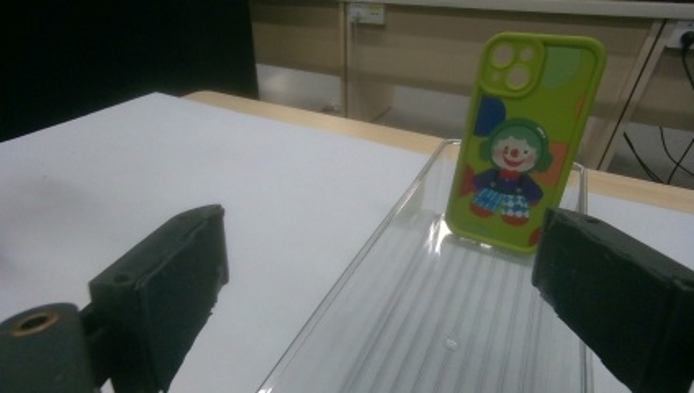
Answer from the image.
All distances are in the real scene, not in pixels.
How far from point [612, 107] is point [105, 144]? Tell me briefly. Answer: I'd say 159.2 centimetres.
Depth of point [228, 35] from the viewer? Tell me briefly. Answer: About 135.6 centimetres.
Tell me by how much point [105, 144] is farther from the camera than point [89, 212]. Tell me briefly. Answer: Point [105, 144] is farther by 11.9 centimetres.
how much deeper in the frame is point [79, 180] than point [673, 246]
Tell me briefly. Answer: Looks like 8.5 centimetres.
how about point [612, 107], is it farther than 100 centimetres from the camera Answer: yes
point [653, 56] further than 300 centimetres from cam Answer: no
